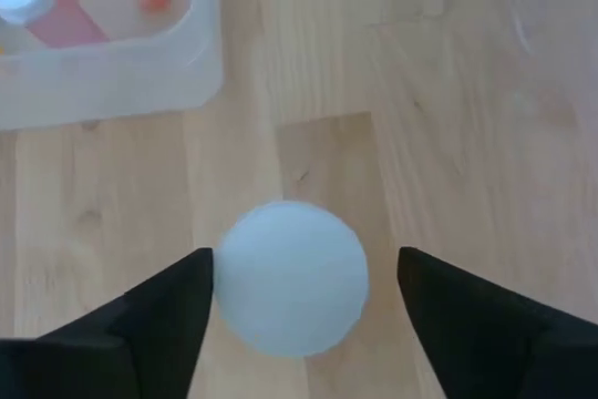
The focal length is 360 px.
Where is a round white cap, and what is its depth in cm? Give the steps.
Pixel: (290, 270)
Edges: (291, 202), (291, 356)
Size in pixels = 356 − 202 = 154 px
Actual size ≈ 4.3 cm
Distance = focal length × actual size ÷ size in pixels = 360 × 4.3 ÷ 154 = 10.1 cm
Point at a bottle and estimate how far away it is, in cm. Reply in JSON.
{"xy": [57, 21], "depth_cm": 14.0}
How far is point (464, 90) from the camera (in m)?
0.171
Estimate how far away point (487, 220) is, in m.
0.160
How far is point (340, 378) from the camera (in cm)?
15.5
